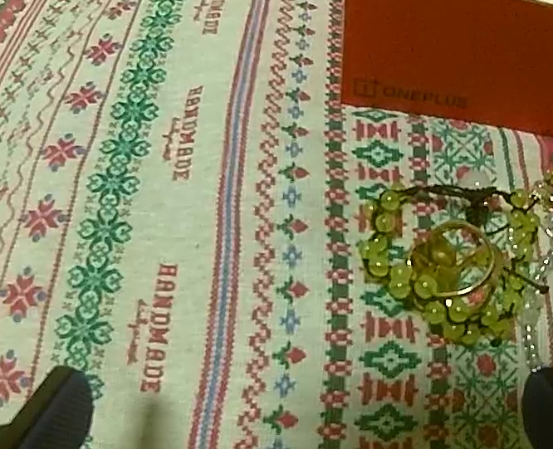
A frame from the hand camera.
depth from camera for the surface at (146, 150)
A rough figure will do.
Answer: 0.18 meters
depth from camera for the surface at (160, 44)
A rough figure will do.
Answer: 0.20 meters
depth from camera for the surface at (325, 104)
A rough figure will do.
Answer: 0.18 meters
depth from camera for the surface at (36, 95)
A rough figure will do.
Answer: 0.20 meters
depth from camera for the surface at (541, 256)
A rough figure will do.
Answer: 0.15 meters
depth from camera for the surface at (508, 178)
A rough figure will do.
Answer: 0.16 meters
